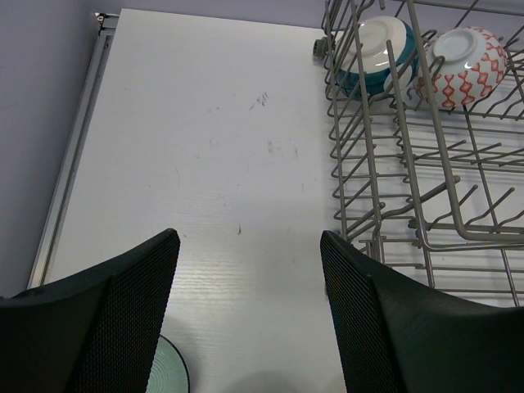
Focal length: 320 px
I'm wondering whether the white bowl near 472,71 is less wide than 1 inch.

Nope.

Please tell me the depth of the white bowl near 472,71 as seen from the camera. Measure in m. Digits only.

0.412

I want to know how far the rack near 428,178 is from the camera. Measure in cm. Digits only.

46.6

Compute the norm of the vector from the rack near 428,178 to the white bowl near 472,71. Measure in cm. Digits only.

14.8

